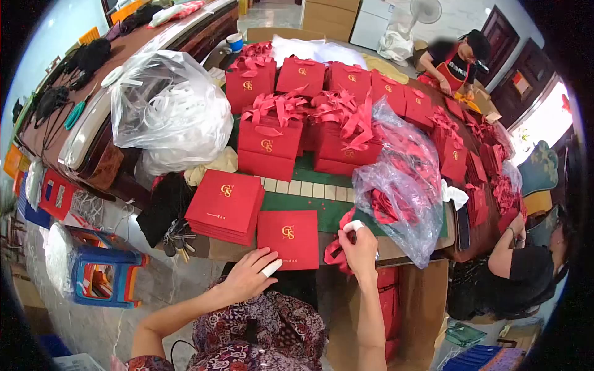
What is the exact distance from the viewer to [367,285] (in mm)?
325

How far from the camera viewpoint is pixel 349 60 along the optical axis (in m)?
0.640

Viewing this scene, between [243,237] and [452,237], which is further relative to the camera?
[452,237]

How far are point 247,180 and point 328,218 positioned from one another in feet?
0.702

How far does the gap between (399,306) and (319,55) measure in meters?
1.138

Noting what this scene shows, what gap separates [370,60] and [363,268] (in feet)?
3.198

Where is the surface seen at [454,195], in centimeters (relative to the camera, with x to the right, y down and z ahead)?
(57.8, 3.9, 48.0)

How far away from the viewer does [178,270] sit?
2.514ft

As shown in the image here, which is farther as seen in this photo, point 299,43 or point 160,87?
point 299,43

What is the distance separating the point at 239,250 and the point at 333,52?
807mm

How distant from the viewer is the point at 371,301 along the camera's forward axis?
12.53 inches

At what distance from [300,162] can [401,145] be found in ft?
0.950

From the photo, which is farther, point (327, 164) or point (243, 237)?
point (327, 164)

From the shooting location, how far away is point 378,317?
0.313 meters

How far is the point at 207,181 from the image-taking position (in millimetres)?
421

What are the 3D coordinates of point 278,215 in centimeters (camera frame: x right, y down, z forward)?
(-2.4, 7.3, 44.4)

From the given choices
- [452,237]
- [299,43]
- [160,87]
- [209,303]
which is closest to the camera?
[209,303]

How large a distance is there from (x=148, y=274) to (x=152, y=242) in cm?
59.6

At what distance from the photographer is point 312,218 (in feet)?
1.460

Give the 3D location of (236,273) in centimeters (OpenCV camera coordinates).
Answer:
(-10.7, 18.3, 35.2)

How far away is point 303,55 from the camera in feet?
2.080

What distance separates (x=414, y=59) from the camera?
182.1 cm

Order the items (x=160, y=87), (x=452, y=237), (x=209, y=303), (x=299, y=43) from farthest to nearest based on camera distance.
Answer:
(x=299, y=43), (x=452, y=237), (x=160, y=87), (x=209, y=303)
